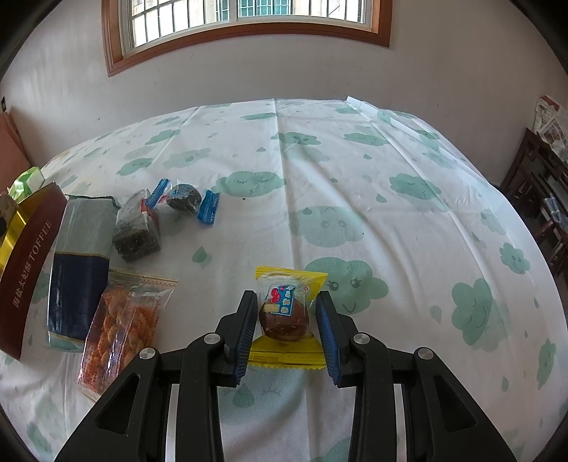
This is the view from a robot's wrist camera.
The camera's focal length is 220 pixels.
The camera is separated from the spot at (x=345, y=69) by 80.1cm.
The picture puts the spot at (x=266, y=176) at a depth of 21.5cm.
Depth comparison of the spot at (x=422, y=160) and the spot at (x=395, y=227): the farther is the spot at (x=422, y=160).
